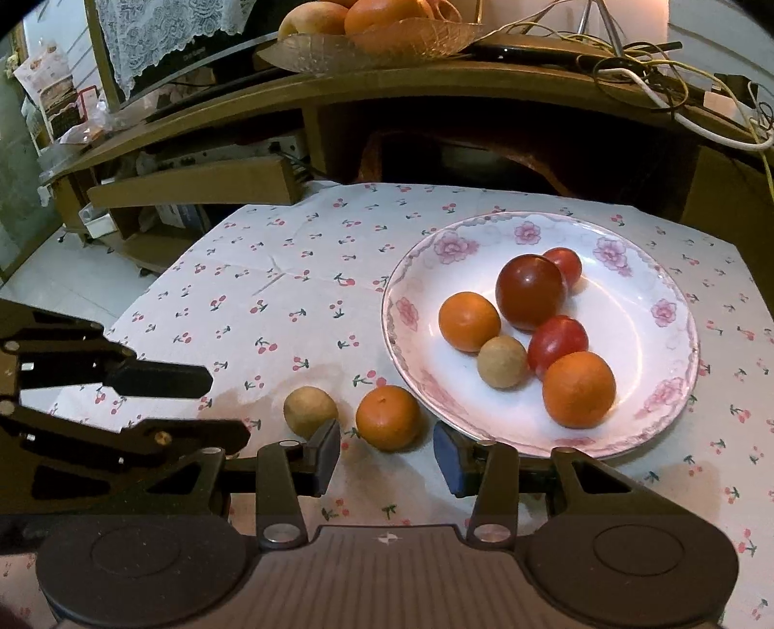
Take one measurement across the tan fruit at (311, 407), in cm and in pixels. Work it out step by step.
Actual size ≈ 2.7 cm
Endpoints: (287, 425), (329, 394)
Size in pixels = √((329 − 287)² + (425 − 394)²) = 52 px
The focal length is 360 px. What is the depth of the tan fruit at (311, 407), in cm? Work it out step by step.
Depth = focal length × actual size ÷ size in pixels = 360 × 2.7 ÷ 52 = 18.7 cm
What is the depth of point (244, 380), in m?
0.214
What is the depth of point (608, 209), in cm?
27.2
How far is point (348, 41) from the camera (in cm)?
22.7
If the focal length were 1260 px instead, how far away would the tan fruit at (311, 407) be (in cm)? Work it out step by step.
Depth = focal length × actual size ÷ size in pixels = 1260 × 2.7 ÷ 52 = 65.4 cm
